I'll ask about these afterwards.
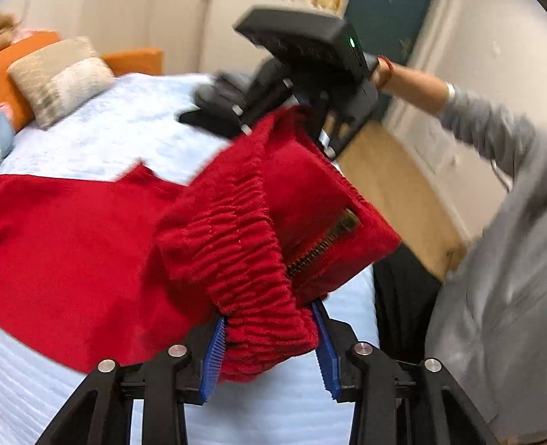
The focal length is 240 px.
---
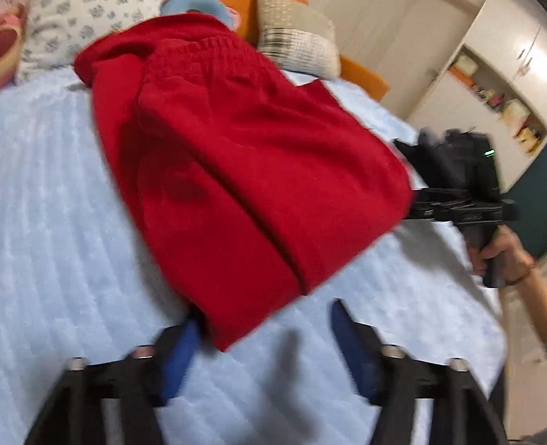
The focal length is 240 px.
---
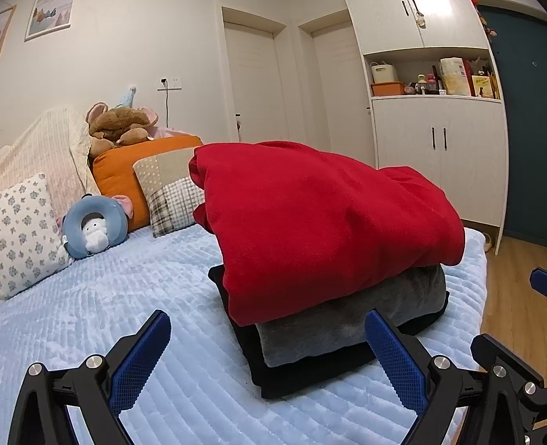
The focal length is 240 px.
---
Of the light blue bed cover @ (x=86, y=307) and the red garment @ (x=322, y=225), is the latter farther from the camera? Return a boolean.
False
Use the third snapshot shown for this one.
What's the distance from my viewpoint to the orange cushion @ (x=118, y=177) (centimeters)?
88.1cm.
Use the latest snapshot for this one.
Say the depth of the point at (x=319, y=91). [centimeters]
217.5cm.
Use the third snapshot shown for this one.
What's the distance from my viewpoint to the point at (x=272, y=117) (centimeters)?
212.6cm.
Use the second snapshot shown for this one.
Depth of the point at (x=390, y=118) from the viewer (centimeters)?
71.5cm.
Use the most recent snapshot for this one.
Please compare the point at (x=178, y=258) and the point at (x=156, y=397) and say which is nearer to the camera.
The point at (x=156, y=397).
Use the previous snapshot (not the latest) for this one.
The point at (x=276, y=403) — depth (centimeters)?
10.6cm.
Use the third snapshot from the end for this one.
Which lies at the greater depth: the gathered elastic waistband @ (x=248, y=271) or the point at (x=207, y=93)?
The point at (x=207, y=93).
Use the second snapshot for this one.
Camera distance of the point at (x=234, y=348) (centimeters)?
12.1cm.
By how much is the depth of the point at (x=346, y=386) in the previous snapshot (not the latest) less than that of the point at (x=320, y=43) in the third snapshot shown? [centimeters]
182.4cm.
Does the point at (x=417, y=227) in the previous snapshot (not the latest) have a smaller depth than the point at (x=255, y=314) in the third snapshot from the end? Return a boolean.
False
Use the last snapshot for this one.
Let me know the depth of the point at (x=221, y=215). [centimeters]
16.2cm.
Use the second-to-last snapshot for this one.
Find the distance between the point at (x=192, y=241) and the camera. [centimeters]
11.0cm.
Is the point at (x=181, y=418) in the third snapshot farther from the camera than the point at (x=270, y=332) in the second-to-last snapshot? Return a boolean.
True
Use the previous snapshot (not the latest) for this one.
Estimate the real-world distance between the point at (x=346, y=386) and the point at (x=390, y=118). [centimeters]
83.3cm.
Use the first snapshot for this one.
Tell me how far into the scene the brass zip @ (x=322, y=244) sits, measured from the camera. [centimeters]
9.9cm.
